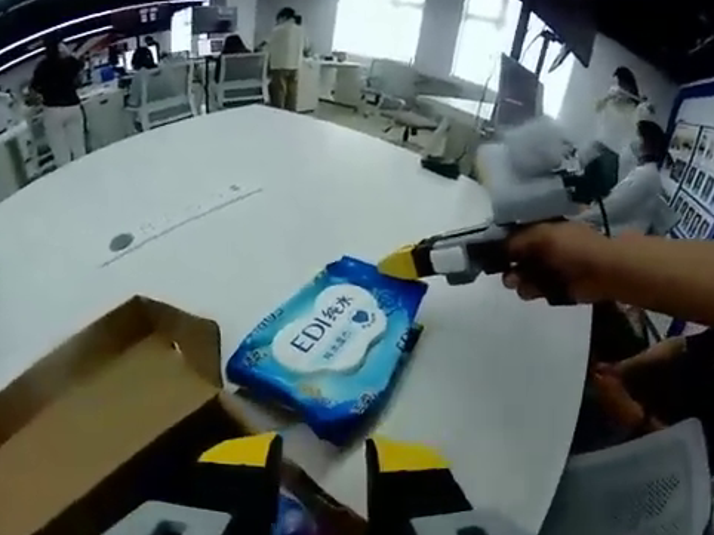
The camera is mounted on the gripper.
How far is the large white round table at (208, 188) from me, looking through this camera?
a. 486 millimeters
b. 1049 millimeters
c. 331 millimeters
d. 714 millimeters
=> a.
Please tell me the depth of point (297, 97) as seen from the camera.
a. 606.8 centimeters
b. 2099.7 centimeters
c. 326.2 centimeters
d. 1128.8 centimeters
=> c.
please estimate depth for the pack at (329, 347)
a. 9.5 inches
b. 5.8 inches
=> a.
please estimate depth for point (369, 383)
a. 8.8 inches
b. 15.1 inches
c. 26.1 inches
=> a.
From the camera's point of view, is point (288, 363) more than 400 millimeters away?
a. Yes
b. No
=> b.
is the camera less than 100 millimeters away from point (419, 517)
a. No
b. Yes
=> b.
